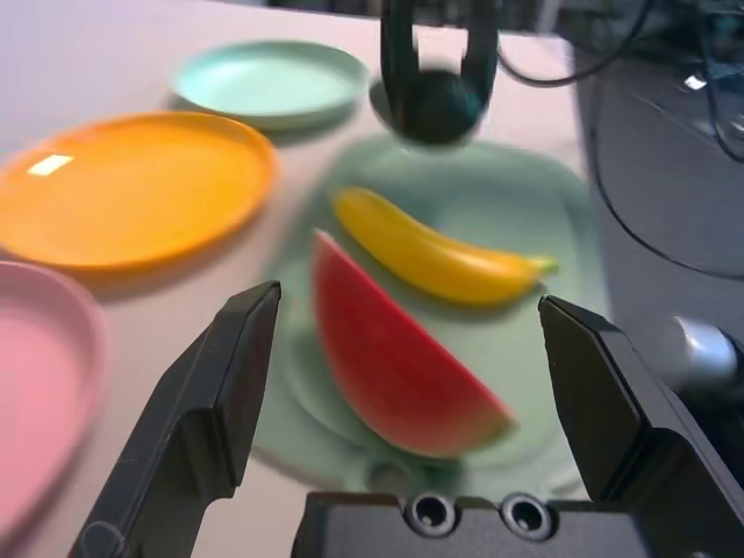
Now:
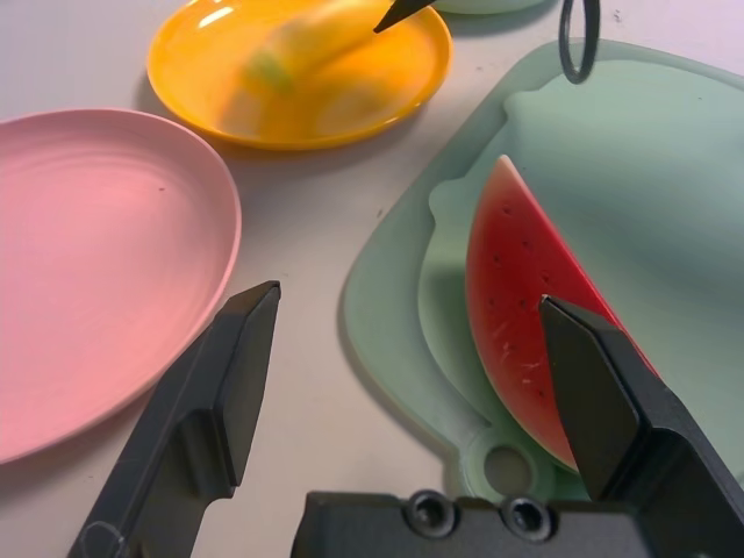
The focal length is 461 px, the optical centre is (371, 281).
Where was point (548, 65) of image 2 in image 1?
[357, 157]
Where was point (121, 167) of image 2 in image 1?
out of view
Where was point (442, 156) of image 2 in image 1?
[283, 241]
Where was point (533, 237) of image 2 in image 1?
[353, 283]
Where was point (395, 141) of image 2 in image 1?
[241, 237]
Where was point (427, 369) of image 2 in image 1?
[301, 419]
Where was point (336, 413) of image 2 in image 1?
hidden
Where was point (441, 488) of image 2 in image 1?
hidden
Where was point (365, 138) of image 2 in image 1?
[213, 240]
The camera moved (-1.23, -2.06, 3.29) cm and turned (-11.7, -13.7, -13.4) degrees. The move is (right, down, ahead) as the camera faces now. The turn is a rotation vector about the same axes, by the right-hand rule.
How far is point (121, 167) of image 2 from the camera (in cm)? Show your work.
Same point in image 1: out of view, so can't triangulate
Depth: about 26.3 cm
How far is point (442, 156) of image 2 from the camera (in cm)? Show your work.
Same point in image 1: (283, 241)
Lens distortion: small
Corrected for the turn = (283, 241) rotated by (11.7, 13.7, 13.4) degrees = (416, 138)
Shift in x = 416 - 442 = -26 px
Pixels from centre = 416 - 371 = 45 px
Depth = (focal length * move right - pixels from centre * move ahead) / shift = (461 * (-1.23) - 45 * 3.29) / (-26) = (-567.03 - 148.05) / (-26) = -715.08 / (-26) = 27.5 cm
